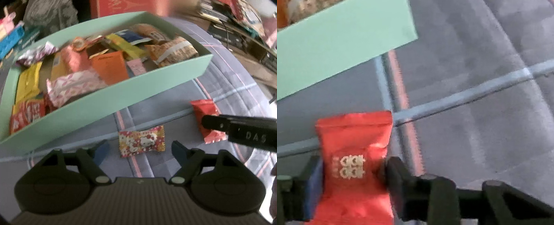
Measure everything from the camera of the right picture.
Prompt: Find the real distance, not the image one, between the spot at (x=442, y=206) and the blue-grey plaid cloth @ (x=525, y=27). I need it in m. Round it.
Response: 0.18 metres

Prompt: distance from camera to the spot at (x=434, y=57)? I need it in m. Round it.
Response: 0.21 metres

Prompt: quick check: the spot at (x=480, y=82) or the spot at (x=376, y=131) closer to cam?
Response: the spot at (x=376, y=131)

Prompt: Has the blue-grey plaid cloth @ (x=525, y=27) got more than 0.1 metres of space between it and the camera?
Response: yes

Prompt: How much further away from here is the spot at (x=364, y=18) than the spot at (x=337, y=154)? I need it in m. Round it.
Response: 0.05 metres

